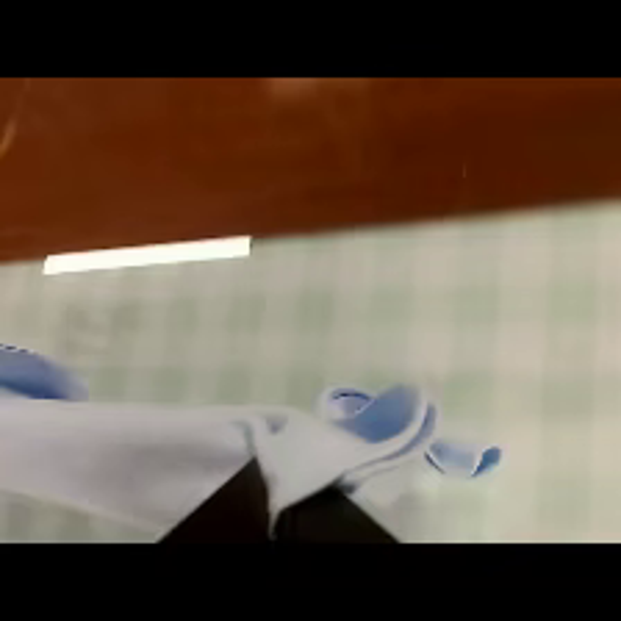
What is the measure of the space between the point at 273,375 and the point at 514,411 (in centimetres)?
22.4

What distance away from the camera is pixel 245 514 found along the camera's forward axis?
0.15 metres

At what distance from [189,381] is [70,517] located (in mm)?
188

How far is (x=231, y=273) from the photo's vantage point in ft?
2.23

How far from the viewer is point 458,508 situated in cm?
51.7

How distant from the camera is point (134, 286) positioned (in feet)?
2.38

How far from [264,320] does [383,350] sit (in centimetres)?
12.9

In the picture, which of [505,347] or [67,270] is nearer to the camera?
[505,347]

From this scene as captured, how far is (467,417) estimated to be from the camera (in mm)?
542

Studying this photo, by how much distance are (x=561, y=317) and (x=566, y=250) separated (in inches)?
2.32

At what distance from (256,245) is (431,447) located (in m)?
0.28

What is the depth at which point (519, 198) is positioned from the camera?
57.7 cm

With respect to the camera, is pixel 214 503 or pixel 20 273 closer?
pixel 214 503

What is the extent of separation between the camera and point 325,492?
0.525 ft

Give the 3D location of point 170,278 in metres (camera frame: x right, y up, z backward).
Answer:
(-0.111, 0.074, -0.710)

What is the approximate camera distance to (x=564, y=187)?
1.859ft

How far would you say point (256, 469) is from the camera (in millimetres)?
177

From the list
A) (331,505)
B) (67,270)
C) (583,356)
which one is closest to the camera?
(331,505)

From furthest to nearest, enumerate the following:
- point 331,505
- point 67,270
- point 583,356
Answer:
point 67,270
point 583,356
point 331,505

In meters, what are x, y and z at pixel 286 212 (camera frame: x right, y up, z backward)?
(0.018, 0.142, -0.678)

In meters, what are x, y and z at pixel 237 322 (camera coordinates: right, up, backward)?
(-0.034, 0.023, -0.660)

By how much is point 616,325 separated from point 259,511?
46.2 cm

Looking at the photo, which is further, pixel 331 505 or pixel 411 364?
pixel 411 364
